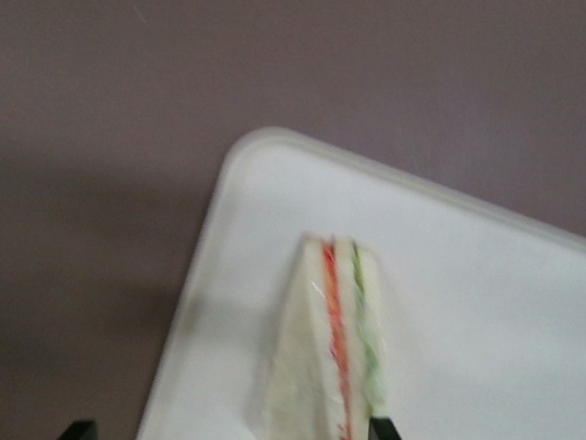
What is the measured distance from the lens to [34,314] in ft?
1.021

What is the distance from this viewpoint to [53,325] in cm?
31.3

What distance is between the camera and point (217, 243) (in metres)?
0.312

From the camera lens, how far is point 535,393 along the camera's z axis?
33.6 centimetres

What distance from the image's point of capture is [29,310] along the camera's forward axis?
0.311 metres

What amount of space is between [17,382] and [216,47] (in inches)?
10.19

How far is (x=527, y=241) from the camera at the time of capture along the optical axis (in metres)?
0.324

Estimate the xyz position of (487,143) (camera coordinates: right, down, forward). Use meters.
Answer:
(0.132, -0.052, 0.317)

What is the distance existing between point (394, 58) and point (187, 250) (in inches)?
7.28

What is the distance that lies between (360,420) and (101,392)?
177mm

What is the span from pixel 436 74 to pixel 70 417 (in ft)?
1.113

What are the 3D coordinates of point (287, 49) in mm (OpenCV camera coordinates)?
(-3, -109, 304)

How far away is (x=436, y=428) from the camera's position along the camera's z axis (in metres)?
0.334

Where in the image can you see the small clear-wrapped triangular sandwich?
[327, 373]

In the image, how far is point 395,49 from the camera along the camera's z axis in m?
0.308
